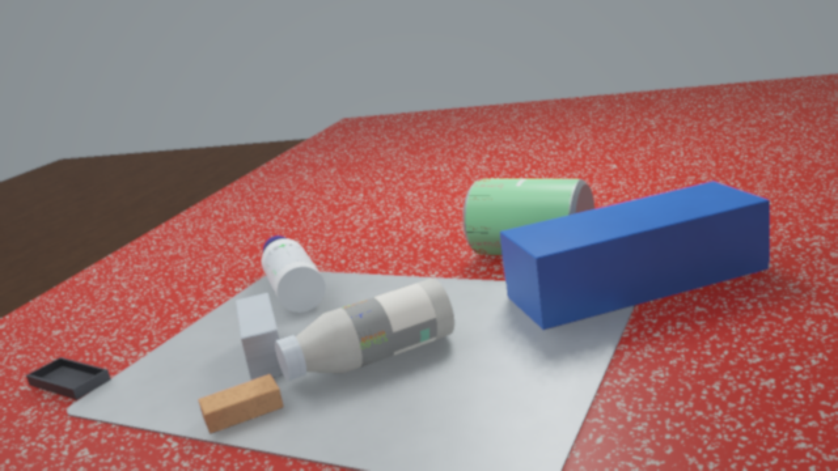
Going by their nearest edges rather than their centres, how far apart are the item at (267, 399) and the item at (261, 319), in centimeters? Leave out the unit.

2.3

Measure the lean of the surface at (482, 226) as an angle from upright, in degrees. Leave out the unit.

5

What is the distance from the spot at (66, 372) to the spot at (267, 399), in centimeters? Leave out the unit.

21.7

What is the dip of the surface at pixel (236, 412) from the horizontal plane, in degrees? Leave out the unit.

89

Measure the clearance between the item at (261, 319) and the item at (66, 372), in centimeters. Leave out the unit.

10.8

